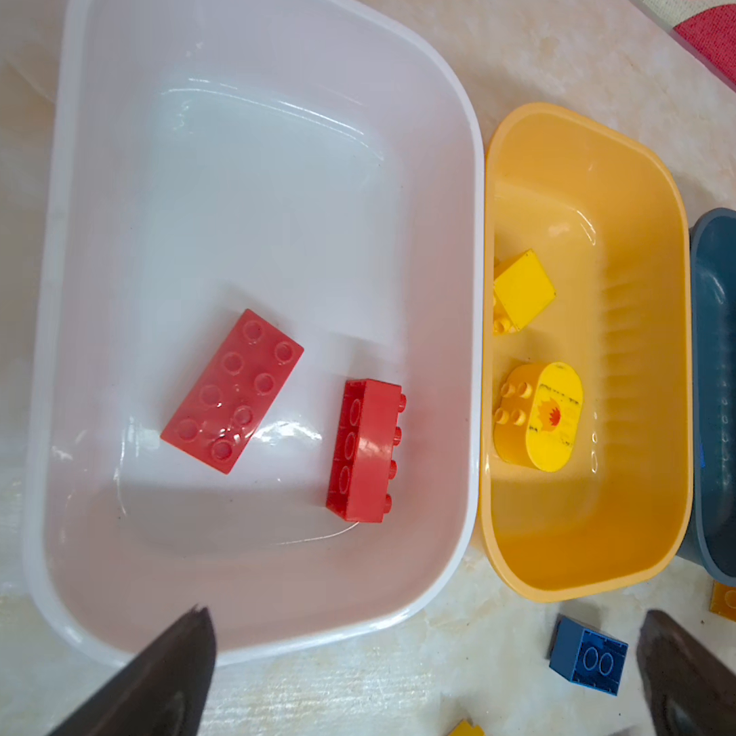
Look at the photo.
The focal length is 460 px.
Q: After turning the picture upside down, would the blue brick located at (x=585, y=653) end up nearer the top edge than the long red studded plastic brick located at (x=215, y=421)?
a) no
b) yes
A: b)
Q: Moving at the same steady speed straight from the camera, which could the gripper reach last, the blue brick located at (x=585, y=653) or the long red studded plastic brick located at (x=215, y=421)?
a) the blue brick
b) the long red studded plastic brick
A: a)
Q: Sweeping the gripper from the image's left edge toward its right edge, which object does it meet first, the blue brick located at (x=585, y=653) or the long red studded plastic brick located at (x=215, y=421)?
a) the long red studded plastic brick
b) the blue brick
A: a)
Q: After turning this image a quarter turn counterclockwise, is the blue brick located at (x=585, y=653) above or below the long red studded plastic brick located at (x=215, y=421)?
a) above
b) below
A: a)
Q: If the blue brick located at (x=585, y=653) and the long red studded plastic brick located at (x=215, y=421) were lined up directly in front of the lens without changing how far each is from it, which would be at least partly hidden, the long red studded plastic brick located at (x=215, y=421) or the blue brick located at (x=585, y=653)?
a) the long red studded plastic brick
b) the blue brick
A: b)
